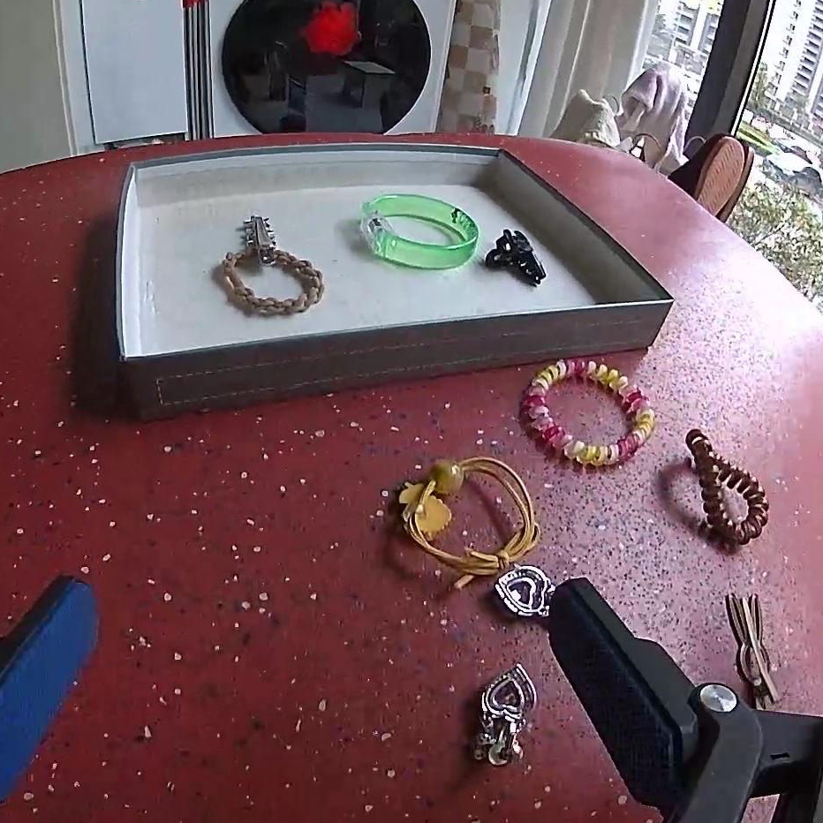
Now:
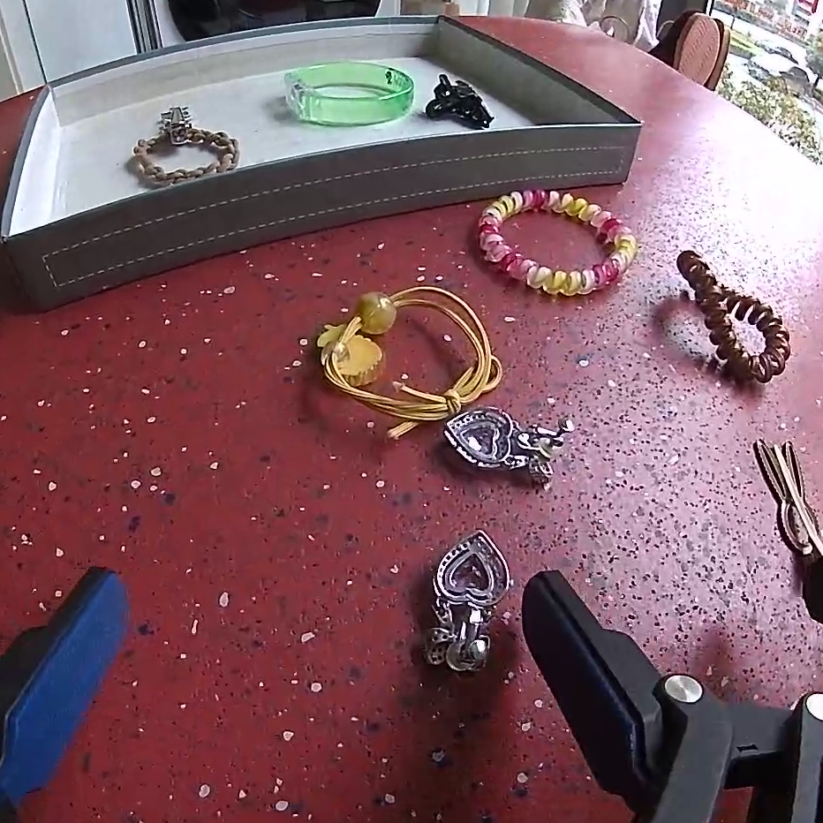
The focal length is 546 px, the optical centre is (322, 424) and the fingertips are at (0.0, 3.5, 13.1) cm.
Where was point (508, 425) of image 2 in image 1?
[542, 581]
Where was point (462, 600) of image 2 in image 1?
[501, 714]
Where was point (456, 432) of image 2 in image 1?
[503, 586]
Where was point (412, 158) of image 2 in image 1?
[481, 331]
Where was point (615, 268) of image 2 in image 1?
[636, 443]
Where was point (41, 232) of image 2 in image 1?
[160, 358]
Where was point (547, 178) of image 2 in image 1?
[588, 347]
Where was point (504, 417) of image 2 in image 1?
[539, 574]
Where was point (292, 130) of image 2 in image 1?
[368, 266]
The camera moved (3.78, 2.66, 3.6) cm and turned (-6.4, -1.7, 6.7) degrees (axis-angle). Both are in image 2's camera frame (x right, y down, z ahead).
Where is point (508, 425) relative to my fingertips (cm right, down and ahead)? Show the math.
In image 1: (542, 581)
Lens distortion: too large to triangulate
Estimated depth ≈ 14.5 cm
Right of the camera ≈ 5.1 cm
Down from the camera ≈ 0.0 cm
Offset = (right, down, depth) - fingertips = (5.1, 0.0, 14.5) - (0.0, 3.5, 13.1) = (5.1, -3.5, 1.4) cm
Between the fingers? no
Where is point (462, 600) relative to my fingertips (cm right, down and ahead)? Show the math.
In image 1: (501, 714)
Lens distortion: too large to triangulate
Estimated depth ≈ 11.8 cm
Right of the camera ≈ 3.2 cm
Down from the camera ≈ 4.0 cm
Offset = (right, down, depth) - fingertips = (3.2, 4.0, 11.8) - (0.0, 3.5, 13.1) = (3.2, 0.5, -1.3) cm
Between the fingers? maybe
